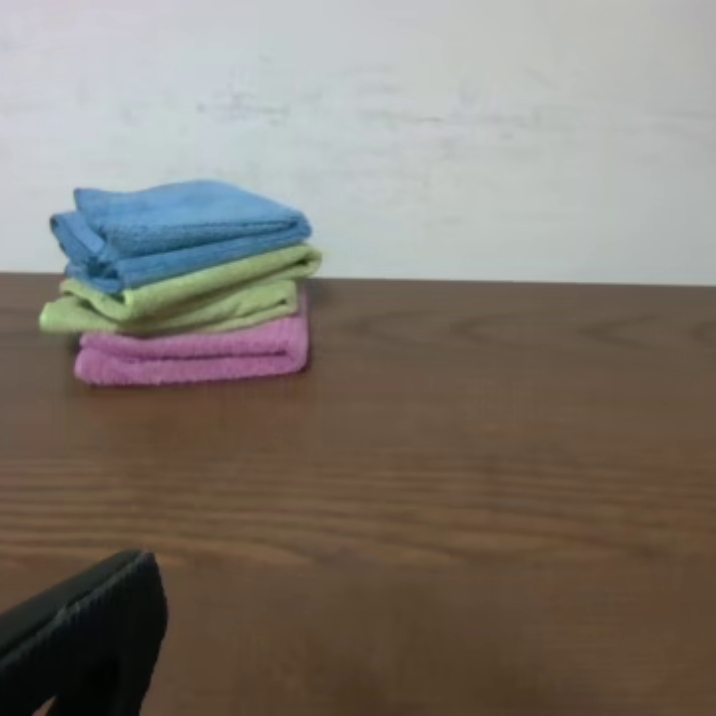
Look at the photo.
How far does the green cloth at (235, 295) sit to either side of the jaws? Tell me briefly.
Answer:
I'd say 16.0 centimeters to the left.
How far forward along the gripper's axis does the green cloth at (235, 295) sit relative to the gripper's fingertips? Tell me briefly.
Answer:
Approximately 37.2 centimeters.
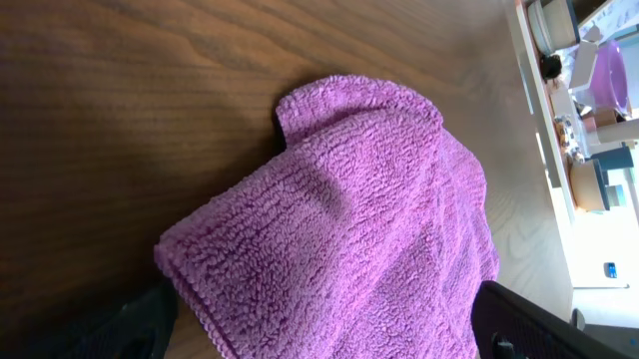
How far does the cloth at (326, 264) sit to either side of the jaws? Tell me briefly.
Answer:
I'd say 0.3 centimeters to the right.
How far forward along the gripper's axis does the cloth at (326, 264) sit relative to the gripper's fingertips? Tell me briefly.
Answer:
Approximately 3.4 centimeters.
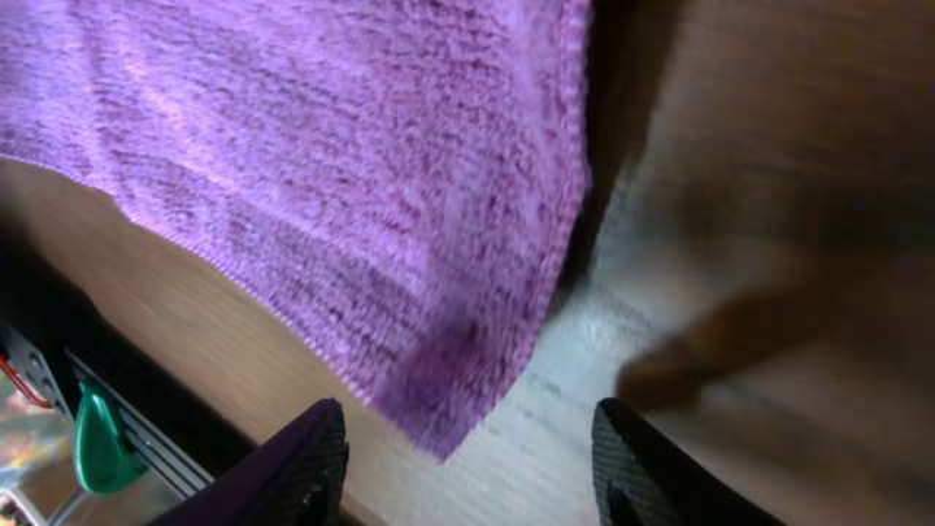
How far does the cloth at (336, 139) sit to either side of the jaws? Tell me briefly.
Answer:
I'd say 2.7 centimeters to the left.
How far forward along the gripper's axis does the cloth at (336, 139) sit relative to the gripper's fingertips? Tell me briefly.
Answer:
Approximately 3.0 centimeters.
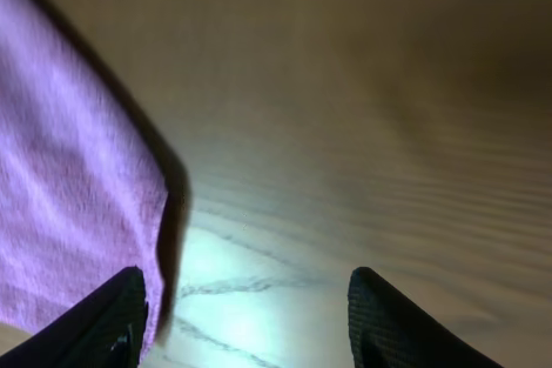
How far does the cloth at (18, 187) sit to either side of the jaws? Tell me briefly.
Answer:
I'd say 15.9 centimeters to the left.
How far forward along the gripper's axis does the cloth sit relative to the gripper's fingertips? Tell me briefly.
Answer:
Approximately 16.0 centimeters.
